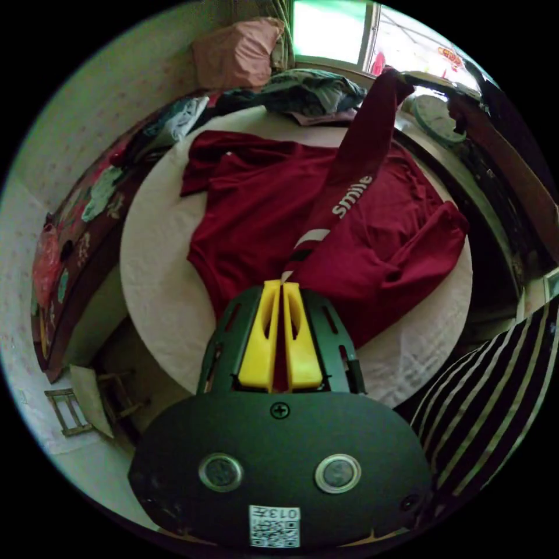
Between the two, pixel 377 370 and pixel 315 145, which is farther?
pixel 315 145

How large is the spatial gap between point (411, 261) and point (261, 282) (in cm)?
26.3

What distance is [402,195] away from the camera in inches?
11.01

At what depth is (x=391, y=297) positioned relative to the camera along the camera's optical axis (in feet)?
0.72

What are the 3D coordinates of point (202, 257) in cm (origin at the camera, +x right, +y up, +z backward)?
(-12.2, 3.9, -23.2)

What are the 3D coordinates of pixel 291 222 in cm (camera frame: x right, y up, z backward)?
(1.5, 10.0, -25.9)

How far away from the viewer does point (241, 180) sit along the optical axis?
279 mm

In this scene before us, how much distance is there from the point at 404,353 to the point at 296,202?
0.32m

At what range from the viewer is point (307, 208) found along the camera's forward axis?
0.866ft

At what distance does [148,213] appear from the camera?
0.28 m

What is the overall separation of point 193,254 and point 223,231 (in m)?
0.06

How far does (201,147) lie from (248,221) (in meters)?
0.24

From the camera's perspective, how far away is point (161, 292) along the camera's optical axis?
23.6 cm

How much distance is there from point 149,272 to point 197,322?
144mm

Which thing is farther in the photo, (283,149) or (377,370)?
(283,149)

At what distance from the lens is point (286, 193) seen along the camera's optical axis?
272 mm

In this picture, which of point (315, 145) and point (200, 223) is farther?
point (315, 145)

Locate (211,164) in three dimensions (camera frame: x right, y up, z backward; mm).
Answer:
(-155, 258, -280)

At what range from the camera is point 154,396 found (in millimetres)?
753

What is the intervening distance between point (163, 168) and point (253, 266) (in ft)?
1.43

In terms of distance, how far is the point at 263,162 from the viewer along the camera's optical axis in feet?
0.96
